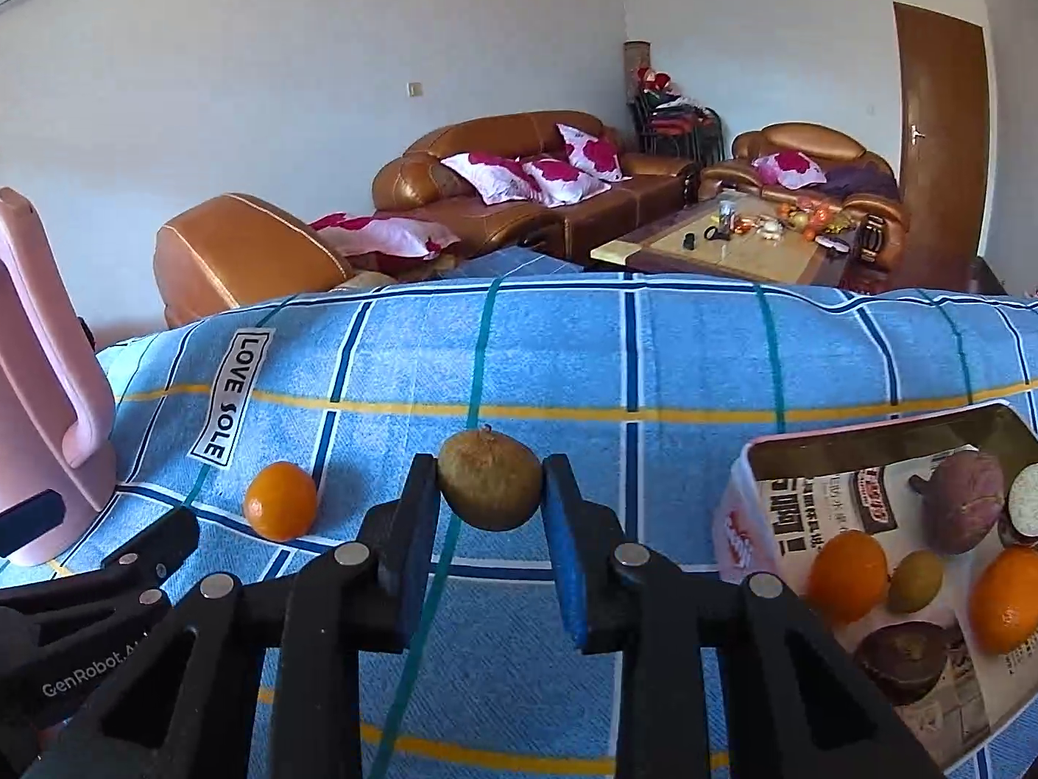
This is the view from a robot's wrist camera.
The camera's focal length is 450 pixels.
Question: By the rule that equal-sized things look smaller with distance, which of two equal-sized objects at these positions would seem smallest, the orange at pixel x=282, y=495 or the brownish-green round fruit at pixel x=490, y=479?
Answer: the orange

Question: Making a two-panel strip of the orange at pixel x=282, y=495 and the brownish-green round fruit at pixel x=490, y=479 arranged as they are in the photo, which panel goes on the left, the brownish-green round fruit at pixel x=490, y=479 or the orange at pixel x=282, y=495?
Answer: the orange

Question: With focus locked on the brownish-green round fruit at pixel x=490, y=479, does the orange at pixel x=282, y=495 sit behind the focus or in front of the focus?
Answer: behind the focus

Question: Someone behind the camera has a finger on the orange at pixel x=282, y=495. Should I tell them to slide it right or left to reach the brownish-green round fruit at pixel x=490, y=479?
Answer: right

